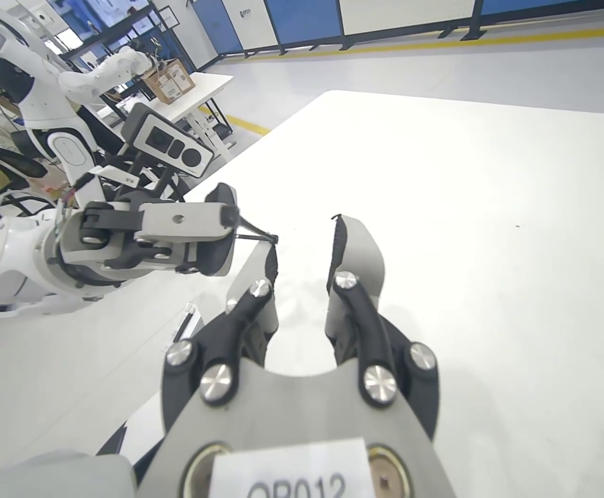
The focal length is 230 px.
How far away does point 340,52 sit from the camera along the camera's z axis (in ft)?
8.769

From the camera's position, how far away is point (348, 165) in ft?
1.318

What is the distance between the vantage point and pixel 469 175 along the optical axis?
0.984 ft

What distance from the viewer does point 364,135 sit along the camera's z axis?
0.439 meters

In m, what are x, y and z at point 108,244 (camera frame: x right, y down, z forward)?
(-0.113, 0.004, 0.122)

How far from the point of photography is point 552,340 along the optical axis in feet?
0.588

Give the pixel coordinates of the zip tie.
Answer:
(257,231)

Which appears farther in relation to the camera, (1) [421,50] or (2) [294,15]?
(2) [294,15]

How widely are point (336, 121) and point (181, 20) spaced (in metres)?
5.778

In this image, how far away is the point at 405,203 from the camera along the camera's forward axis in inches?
12.20

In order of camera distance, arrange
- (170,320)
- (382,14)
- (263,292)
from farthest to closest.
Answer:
(382,14) > (170,320) > (263,292)

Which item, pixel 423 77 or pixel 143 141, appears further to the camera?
pixel 423 77

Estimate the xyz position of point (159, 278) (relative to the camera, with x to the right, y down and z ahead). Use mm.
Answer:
(-985, 283, 1449)

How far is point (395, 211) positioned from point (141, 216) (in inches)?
11.60

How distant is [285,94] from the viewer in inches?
100.72

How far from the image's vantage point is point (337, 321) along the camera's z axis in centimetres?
8.4

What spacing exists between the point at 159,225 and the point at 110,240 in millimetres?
37

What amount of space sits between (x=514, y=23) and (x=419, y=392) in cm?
300.1
